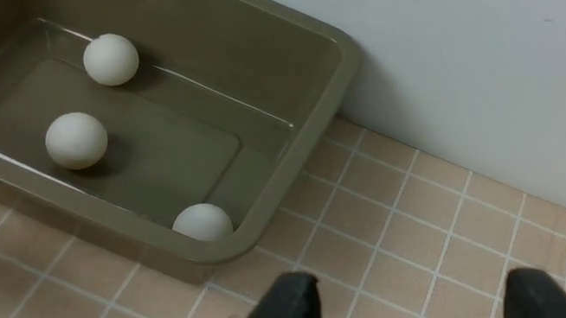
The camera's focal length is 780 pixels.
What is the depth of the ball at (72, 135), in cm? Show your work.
Actual size ≈ 3.9 cm
Edges: (60, 117), (92, 164)
Size in pixels = sqrt((92 - 60)^2 + (164 - 117)^2) = 57 px
Distance = focal length * actual size / size in pixels = 780 * 3.9 / 57 = 53.4 cm
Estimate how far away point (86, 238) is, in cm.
53.3
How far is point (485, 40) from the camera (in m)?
0.573
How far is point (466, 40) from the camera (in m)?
0.578
